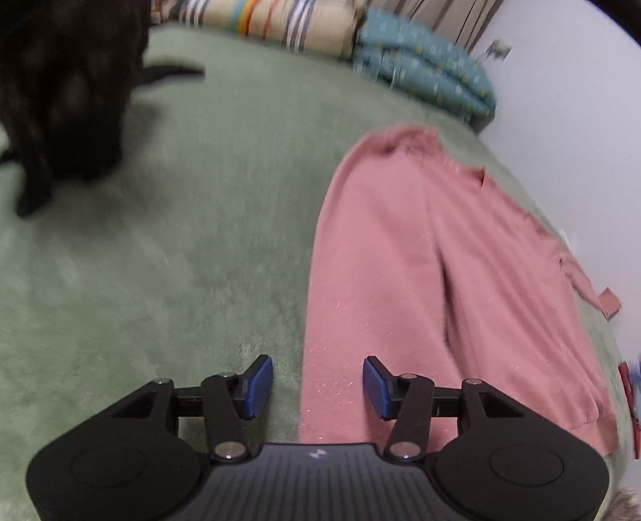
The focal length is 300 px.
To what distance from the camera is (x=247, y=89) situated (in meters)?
0.449

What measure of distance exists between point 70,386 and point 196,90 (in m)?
0.471

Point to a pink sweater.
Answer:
(421, 281)

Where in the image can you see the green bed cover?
(160,260)

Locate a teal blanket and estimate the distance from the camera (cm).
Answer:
(425, 71), 92.5 cm

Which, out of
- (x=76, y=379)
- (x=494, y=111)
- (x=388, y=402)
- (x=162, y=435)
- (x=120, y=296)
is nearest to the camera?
(x=162, y=435)

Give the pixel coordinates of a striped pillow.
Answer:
(273,20)

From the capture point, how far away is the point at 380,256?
24.7 centimetres

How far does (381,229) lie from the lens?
0.884 ft

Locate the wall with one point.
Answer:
(569,120)

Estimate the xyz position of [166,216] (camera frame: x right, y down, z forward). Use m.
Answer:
(-0.128, -0.064, 0.225)

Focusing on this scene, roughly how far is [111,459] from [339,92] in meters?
0.809

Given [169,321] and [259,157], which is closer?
[169,321]

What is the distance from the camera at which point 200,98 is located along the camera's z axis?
36.9cm

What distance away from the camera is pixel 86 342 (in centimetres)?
14.4

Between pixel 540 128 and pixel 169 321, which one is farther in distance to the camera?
pixel 540 128

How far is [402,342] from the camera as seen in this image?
199 mm

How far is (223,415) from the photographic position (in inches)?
3.00

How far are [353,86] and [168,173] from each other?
0.750 m

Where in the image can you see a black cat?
(60,100)

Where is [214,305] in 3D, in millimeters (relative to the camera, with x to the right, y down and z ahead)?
(-72, 9, 198)

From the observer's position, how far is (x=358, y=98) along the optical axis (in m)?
0.661

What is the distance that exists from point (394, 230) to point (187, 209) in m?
0.190
